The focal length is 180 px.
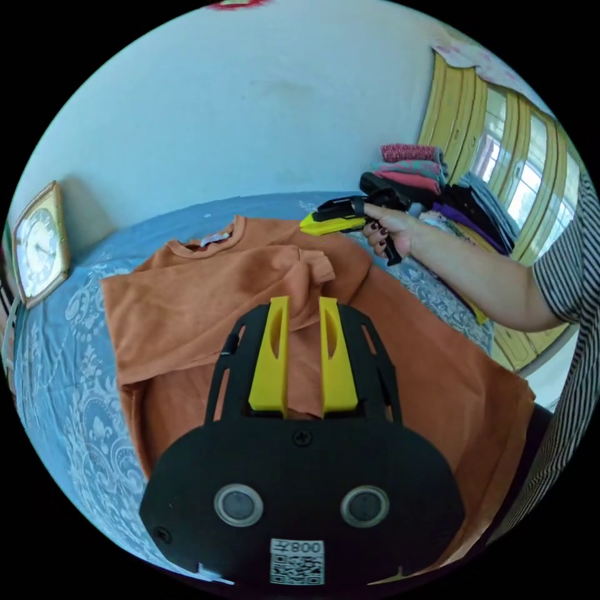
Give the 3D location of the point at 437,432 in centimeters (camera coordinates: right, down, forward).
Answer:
(24.1, 22.7, 20.5)

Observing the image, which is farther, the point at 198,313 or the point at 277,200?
the point at 277,200

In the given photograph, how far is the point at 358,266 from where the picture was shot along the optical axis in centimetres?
44.2

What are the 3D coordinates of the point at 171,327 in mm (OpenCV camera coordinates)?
(-226, 40, 254)

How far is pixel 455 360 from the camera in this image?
0.29 metres

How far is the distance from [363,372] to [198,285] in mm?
343

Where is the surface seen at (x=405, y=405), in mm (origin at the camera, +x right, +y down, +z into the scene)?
(179, 173, 241)

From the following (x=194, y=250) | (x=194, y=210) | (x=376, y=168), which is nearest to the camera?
(x=194, y=250)

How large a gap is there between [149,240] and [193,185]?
326 mm

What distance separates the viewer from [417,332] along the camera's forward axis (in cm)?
34.0

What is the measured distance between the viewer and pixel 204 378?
0.745ft

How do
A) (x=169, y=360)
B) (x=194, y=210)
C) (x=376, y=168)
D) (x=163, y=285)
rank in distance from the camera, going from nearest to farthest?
(x=169, y=360) < (x=163, y=285) < (x=194, y=210) < (x=376, y=168)

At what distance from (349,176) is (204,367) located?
134.6 cm

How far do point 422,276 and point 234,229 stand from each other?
61.6cm

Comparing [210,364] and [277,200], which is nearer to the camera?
[210,364]

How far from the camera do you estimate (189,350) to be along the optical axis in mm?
229

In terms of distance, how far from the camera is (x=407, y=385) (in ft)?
0.87

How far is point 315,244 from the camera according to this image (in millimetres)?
481

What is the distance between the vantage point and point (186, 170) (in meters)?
0.51

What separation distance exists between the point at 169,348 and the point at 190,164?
2.462ft

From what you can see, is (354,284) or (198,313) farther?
(354,284)

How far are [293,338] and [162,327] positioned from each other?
23.8 centimetres

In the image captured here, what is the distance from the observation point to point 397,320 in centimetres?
36.0
